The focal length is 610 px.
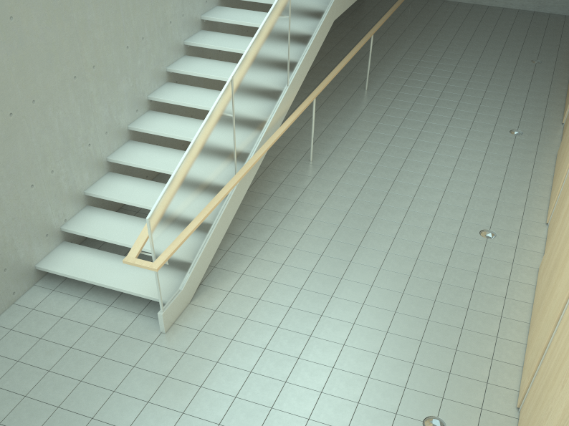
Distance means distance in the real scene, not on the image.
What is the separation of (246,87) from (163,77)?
193 cm

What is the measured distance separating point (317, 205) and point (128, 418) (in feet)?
12.4

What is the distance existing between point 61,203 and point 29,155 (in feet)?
2.12

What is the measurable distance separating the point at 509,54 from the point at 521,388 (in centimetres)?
885

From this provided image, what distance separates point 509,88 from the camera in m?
11.0

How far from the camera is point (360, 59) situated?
474 inches

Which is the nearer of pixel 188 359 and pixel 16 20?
pixel 188 359

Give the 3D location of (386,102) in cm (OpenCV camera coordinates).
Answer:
(159, -164, 1037)

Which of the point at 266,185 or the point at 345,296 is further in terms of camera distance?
the point at 266,185

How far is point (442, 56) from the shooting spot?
481 inches

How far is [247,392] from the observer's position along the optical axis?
490 centimetres

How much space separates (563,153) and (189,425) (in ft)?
19.2

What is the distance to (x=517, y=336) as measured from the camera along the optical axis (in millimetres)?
5606

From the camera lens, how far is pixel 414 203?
7.68m

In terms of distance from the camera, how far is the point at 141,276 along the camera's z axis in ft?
19.7

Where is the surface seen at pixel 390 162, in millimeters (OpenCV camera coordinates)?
(1402, -632, 8614)

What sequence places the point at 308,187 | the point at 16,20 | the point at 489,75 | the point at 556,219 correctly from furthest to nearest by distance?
1. the point at 489,75
2. the point at 308,187
3. the point at 556,219
4. the point at 16,20

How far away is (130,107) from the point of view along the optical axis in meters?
7.40

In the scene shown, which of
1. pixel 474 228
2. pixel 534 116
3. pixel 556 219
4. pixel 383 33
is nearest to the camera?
pixel 556 219

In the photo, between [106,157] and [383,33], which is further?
[383,33]

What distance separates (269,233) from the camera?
23.1 ft

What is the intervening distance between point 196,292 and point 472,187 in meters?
3.93

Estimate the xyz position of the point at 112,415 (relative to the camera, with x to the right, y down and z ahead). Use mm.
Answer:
(-1384, 1577, 4650)
